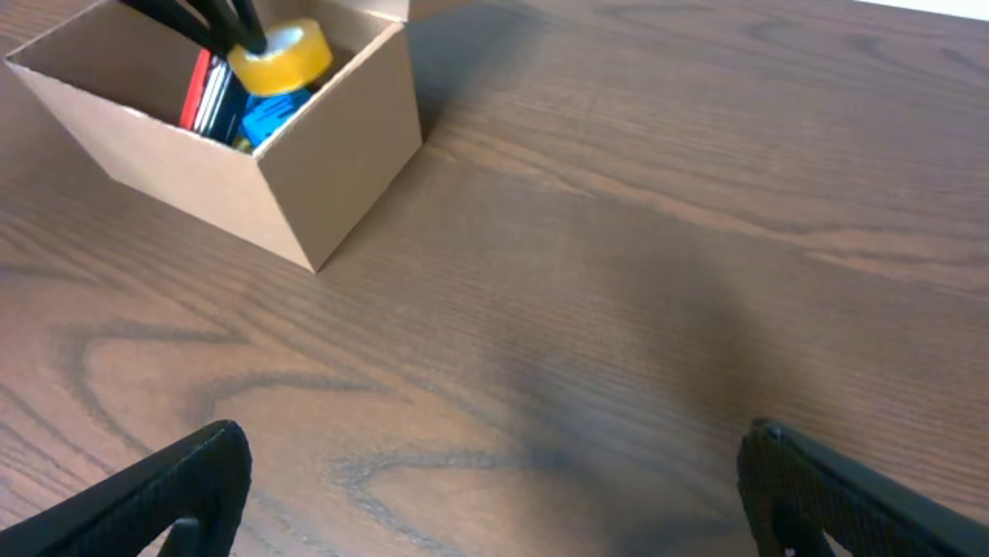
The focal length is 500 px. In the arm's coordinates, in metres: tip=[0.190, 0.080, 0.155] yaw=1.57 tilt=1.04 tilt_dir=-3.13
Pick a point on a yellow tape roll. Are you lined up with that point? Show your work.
Yellow tape roll: at (275, 71)
Spot straight below the gripper: below the image
Gap right in the image: about -0.126 m
Gap up in the image: about 0.236 m
Image right, in the arm's axes = (cos(yaw), sin(yaw)) = (cos(1.57), sin(1.57)) = (0.001, 1.000)
Image up, in the arm's axes = (-sin(yaw), cos(yaw)) = (-1.000, 0.001)
Move = gap right * image right + gap up * image up = -0.126 * (0.001, 1.000) + 0.236 * (-1.000, 0.001) = (-0.236, -0.126) m
Target = tip + move = (0.190, 0.080) + (-0.236, -0.126) = (-0.046, -0.046) m
Length of the move = sqrt((-0.236)^2 + (-0.126)^2) = 0.268 m
Lined up (within 0.02 m)? 0.268 >= 0.02, so no
